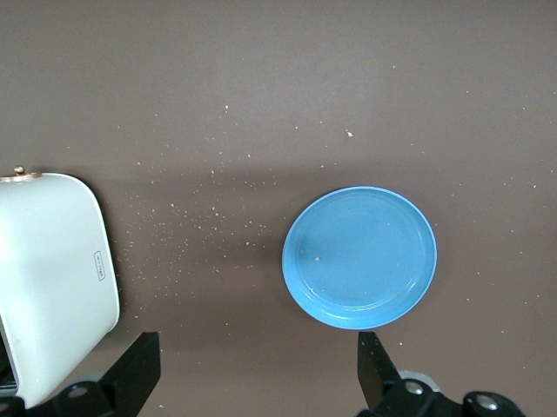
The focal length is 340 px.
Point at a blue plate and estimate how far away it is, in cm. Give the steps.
Location: (360, 249)
Opposite edges: (285, 282), (432, 233)
Apparent size = √((432 − 285)² + (282 − 233)²) = 155 px
Real size ≈ 19.9 cm
Depth = focal length × real size / apparent size = 340 × 19.9 / 155 = 43.7 cm
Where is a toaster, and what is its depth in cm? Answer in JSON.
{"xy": [58, 290], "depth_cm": 34.3}
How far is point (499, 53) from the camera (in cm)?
39.4
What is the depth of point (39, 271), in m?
0.32
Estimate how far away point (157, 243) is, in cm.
45.7
